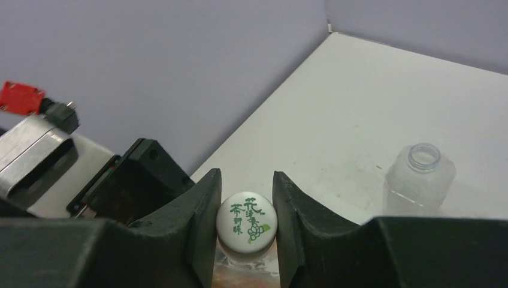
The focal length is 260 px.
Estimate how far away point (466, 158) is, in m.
0.525
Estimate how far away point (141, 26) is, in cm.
50.4
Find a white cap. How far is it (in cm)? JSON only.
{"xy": [245, 222], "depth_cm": 12.4}
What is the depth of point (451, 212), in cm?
48.4
